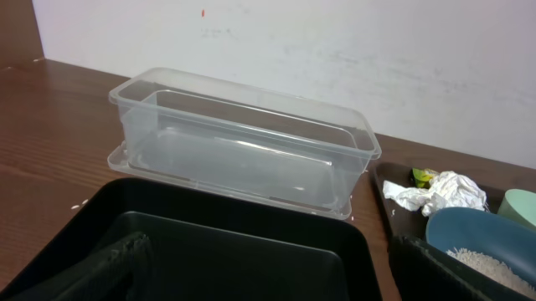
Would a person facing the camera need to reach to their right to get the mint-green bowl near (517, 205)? no
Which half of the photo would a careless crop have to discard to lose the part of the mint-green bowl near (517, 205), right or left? right
